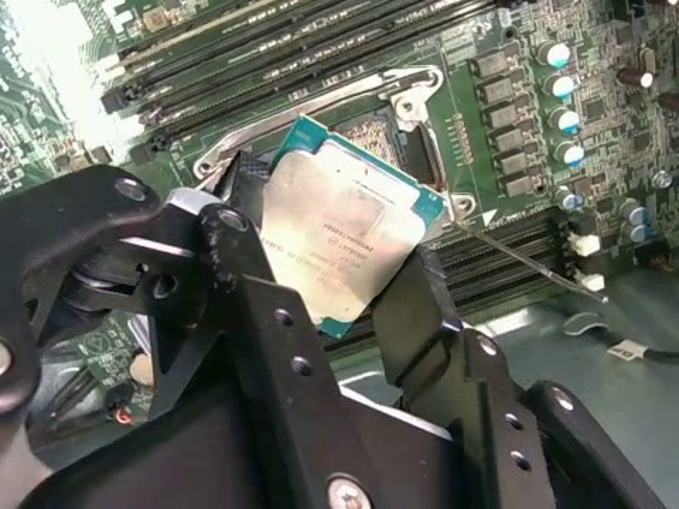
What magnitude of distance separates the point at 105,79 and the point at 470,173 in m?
0.146

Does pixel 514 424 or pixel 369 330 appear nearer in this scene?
pixel 514 424

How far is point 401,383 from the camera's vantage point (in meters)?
0.138

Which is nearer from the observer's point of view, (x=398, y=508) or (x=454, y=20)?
(x=398, y=508)

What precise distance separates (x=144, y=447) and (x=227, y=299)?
3.2 cm

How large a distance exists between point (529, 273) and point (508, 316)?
0.025m

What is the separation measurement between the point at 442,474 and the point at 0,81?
0.670ft

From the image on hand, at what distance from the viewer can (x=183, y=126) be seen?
0.690 feet

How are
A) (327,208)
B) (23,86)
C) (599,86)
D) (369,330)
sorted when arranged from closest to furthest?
1. (327,208)
2. (23,86)
3. (599,86)
4. (369,330)

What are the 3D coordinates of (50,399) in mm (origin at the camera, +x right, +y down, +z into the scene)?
(-153, 77, 283)

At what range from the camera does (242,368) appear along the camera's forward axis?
81 millimetres

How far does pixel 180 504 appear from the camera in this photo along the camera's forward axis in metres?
0.061

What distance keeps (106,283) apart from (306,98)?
13.4 cm

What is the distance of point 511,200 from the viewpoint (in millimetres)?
246

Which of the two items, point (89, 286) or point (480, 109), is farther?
point (480, 109)

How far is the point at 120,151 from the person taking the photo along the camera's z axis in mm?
215

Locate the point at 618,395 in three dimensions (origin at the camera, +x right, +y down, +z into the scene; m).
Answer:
(0.107, 0.054, 0.222)

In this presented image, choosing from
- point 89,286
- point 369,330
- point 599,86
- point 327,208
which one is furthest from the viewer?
point 369,330

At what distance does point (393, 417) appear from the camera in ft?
0.309

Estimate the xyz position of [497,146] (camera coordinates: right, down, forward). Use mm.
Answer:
(62, -43, 227)

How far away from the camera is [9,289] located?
0.231ft

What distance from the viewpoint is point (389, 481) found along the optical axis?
0.080 meters

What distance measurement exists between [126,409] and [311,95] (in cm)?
16.9
